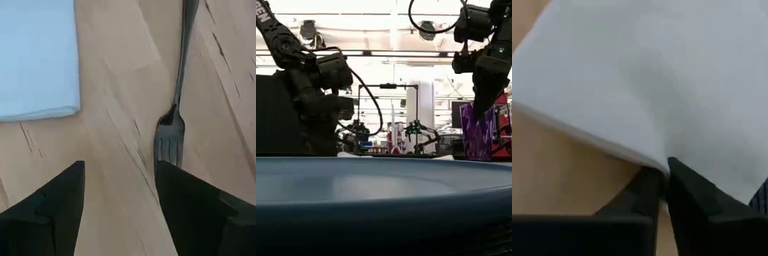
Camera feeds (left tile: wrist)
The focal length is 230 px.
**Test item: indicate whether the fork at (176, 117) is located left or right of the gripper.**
Confirmed: right.

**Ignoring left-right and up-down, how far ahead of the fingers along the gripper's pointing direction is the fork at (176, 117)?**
0.103 m more.

